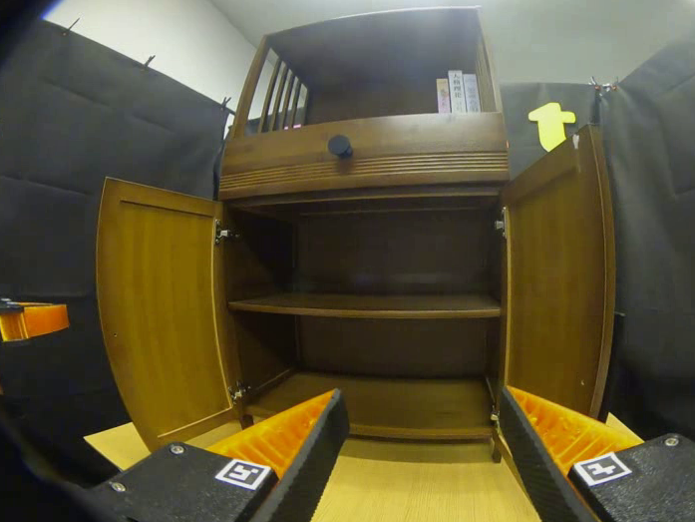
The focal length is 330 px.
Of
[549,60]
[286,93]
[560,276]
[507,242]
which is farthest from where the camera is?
[549,60]

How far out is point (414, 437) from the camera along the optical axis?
1.703ft

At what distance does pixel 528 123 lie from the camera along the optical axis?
1.08 m

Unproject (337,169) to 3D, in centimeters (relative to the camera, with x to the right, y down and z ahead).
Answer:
(-2.2, -18.0, 54.0)

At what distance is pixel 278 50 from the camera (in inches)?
29.91

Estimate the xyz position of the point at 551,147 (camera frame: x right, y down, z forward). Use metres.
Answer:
(0.803, -0.531, 1.025)

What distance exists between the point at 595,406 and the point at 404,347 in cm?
72.0

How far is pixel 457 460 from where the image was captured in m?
0.50

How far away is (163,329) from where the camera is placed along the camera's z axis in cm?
44.6

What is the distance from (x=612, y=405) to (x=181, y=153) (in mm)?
1994

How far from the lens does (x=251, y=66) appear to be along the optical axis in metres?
0.68

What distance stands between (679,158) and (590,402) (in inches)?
35.69

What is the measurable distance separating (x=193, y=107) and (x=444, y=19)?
3.971 ft

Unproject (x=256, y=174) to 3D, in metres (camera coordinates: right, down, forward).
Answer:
(-0.183, -0.185, 0.587)

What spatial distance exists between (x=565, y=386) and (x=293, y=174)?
55.3 centimetres

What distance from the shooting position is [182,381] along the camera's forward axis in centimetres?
47.1

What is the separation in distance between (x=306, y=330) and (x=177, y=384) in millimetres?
550

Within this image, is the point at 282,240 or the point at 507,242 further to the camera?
the point at 282,240

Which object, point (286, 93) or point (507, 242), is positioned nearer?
point (507, 242)

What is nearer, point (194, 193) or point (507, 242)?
point (507, 242)

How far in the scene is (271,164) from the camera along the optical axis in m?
0.58

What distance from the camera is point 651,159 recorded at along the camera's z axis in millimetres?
611

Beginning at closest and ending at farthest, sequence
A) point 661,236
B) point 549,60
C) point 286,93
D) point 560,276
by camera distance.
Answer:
1. point 560,276
2. point 661,236
3. point 286,93
4. point 549,60
